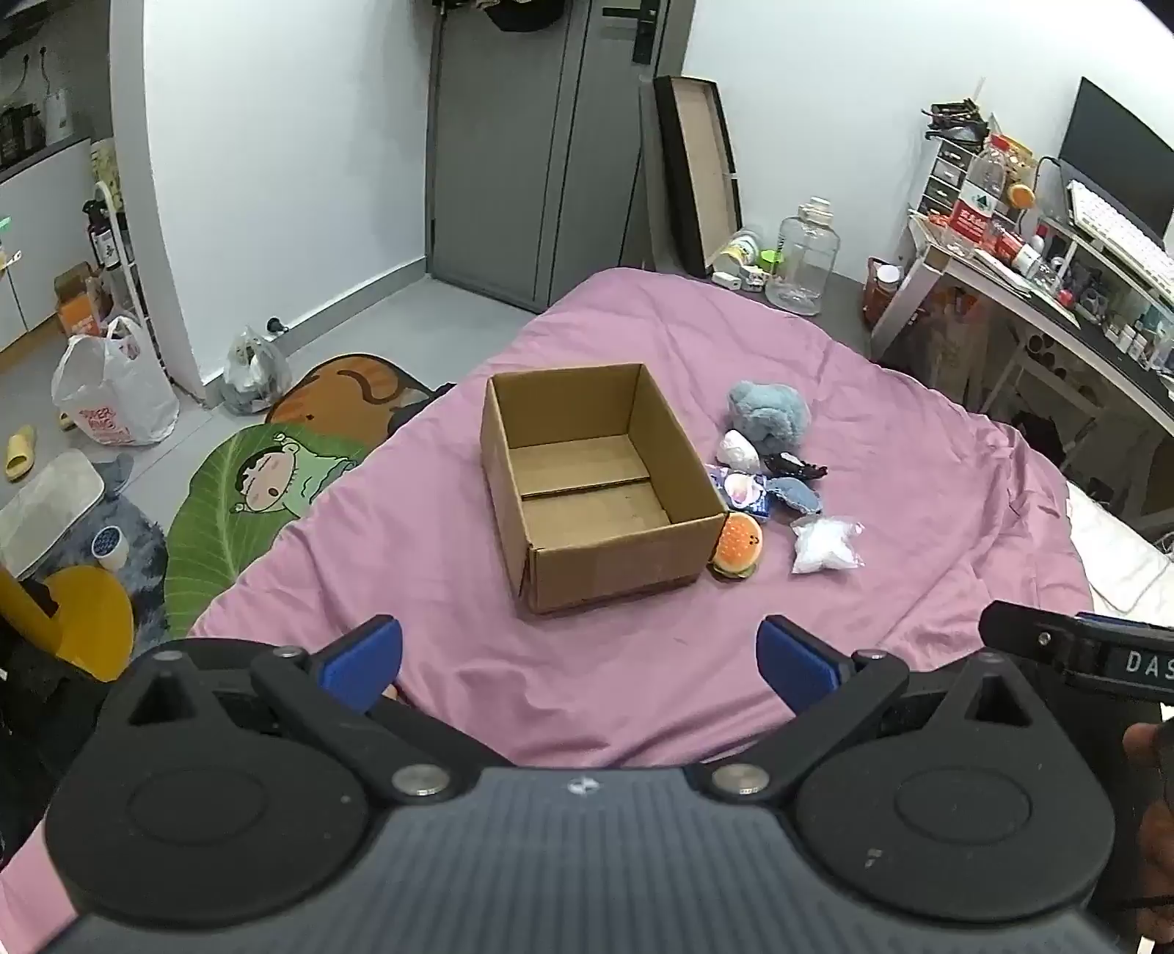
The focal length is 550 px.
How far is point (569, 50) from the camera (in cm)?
105.3
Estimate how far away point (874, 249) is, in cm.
104.8
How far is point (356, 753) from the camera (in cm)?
6.1
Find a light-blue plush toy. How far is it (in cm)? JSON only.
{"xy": [772, 415], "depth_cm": 54.3}
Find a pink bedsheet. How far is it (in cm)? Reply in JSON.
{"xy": [654, 680], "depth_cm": 39.4}
